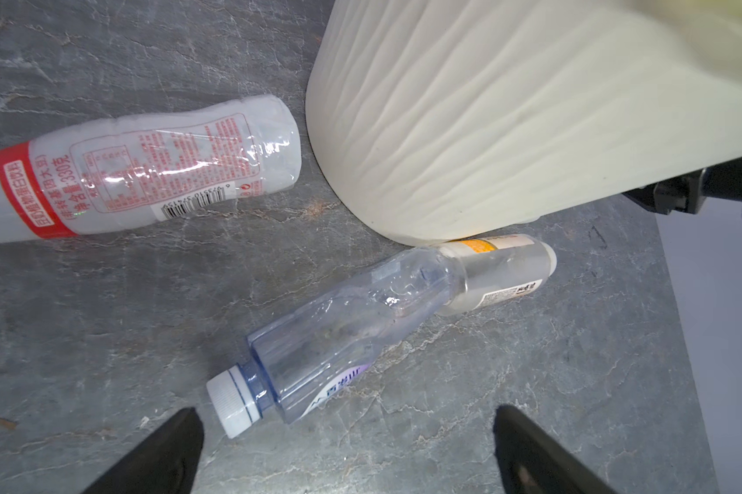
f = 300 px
After a horizontal flip of the image, would the orange-labelled bottle at (502,281) sit on the left side of the red label at (33,192)? -> yes
In image pixels, stepping by dx = x of the red label at (33,192) minus x of the orange-labelled bottle at (502,281) moves you which way, left or right? -> left
